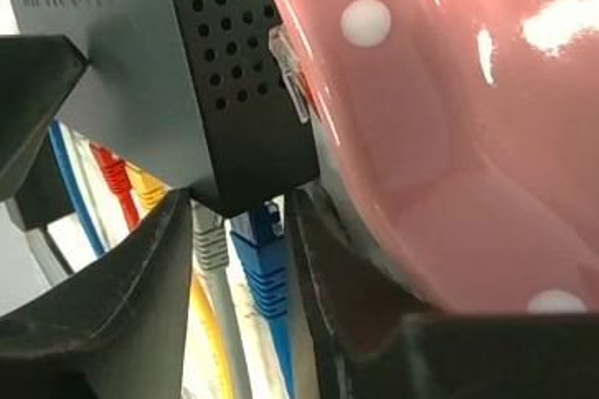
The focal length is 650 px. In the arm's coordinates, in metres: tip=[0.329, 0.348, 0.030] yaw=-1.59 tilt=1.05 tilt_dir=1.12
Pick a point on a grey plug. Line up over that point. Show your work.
Grey plug: at (210, 244)
Where the gripper would land: (238, 204)
Offset right in the image ≈ -0.006 m
Offset up in the image ≈ -0.013 m
Image right, in the arm's axes = (cos(yaw), sin(yaw)) = (cos(-1.59), sin(-1.59)) = (-0.019, -1.000)
Image up, in the arm's axes = (-sin(yaw), cos(yaw)) = (1.000, -0.019)
Move = offset right × image right + offset up × image up = -0.006 × (-0.019, -1.000) + (-0.013) × (1.000, -0.019) = (-0.013, 0.006) m
Target = tip + move = (0.329, 0.348) + (-0.013, 0.006) = (0.316, 0.354) m
Length of the move = √((-0.013)² + 0.006²) = 0.014 m
Lined up to begin with (within 0.02 m)? 0.014 < 0.02, so yes
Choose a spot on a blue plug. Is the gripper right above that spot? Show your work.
Blue plug: at (261, 256)
Where the gripper would land: (238, 204)
Offset right in the image ≈ 0.009 m
Offset up in the image ≈ -0.009 m
Image right, in the arm's axes = (cos(yaw), sin(yaw)) = (cos(-1.59), sin(-1.59)) = (-0.019, -1.000)
Image up, in the arm's axes = (-sin(yaw), cos(yaw)) = (1.000, -0.019)
Move = offset right × image right + offset up × image up = 0.009 × (-0.019, -1.000) + (-0.009) × (1.000, -0.019) = (-0.009, -0.009) m
Target = tip + move = (0.329, 0.348) + (-0.009, -0.009) = (0.320, 0.339) m
Length of the move = √((-0.009)² + (-0.009)²) = 0.013 m
Lined up (within 0.02 m)? 0.013 < 0.02, so yes
